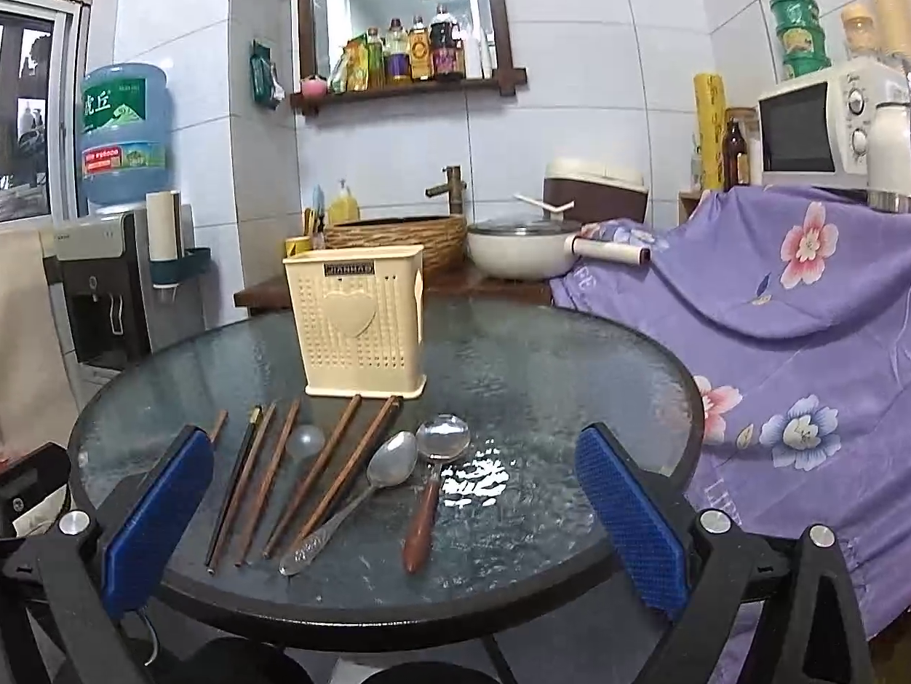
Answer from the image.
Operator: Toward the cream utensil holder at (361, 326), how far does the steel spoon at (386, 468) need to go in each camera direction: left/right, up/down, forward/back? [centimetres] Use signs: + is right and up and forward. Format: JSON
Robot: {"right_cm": -2.7, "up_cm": 10.2, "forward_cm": 13.5}
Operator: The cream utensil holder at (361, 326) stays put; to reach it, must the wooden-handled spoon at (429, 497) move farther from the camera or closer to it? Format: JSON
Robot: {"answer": "farther"}
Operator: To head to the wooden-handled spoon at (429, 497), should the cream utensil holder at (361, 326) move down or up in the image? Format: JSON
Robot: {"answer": "down"}
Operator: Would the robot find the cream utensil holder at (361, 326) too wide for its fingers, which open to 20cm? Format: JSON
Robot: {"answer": false}
